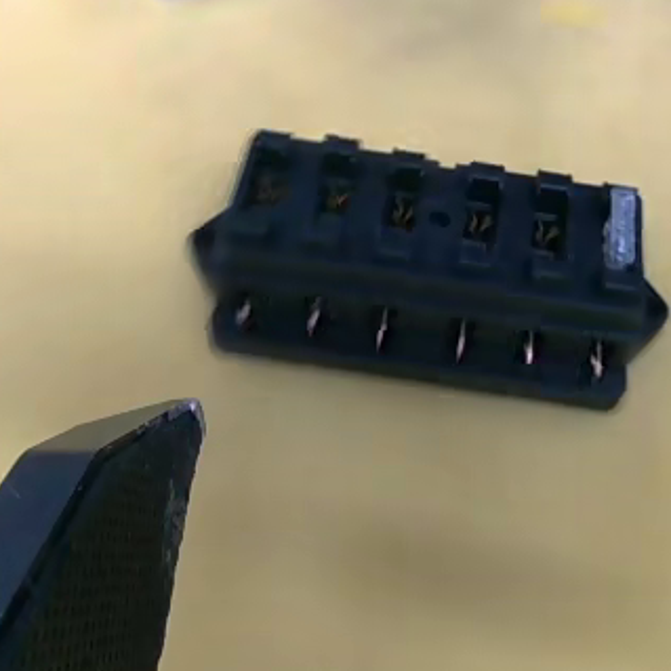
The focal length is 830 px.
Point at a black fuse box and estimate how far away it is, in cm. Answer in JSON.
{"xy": [486, 278], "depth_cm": 16.2}
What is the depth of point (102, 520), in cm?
7.1
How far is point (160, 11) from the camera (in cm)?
23.4
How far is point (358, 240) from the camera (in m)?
0.17
